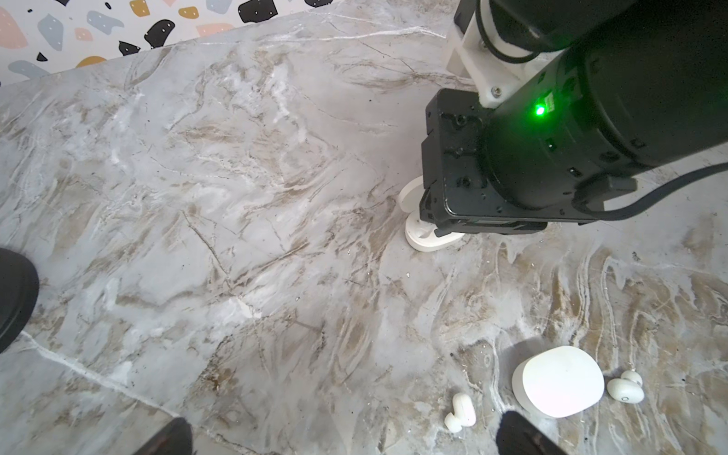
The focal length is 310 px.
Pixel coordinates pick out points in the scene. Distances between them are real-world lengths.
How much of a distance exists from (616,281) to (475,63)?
23.4cm

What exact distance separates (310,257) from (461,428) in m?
0.180

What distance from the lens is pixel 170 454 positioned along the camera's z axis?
7.3cm

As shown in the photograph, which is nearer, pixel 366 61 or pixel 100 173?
pixel 100 173

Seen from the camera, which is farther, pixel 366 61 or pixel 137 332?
pixel 366 61

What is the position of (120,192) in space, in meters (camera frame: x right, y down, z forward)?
(-0.267, -0.035, 0.325)

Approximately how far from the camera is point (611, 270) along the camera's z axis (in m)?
0.297

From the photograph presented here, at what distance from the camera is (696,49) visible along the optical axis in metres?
0.093

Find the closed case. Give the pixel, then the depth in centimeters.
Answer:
(557, 381), 22.3 centimeters

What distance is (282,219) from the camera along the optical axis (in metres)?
0.314

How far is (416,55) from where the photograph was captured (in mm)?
454

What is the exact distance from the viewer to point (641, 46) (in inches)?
4.06

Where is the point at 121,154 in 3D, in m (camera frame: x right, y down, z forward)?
(-0.285, -0.079, 0.352)

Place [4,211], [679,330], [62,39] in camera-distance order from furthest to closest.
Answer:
[62,39] > [4,211] > [679,330]

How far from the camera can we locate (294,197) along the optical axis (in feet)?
1.077

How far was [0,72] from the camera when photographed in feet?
1.359

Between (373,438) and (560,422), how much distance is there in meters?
0.141
